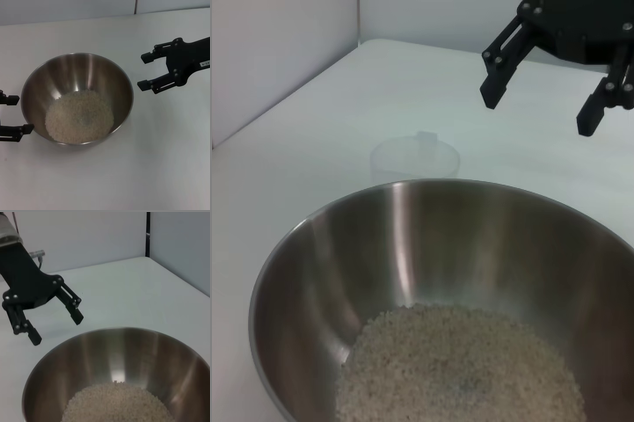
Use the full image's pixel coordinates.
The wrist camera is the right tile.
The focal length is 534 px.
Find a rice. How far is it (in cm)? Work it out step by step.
Position in the image: (460, 370)
Edges: (346, 363), (564, 363)
Apparent size = 564 - 346 = 218 px
Real size ≈ 14.1 cm
Distance = focal length × real size / apparent size = 534 × 14.1 / 218 = 34.5 cm
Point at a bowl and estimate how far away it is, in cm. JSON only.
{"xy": [405, 236], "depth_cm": 38.5}
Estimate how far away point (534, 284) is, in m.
0.370
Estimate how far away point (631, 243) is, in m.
0.454
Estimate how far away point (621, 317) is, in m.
0.316
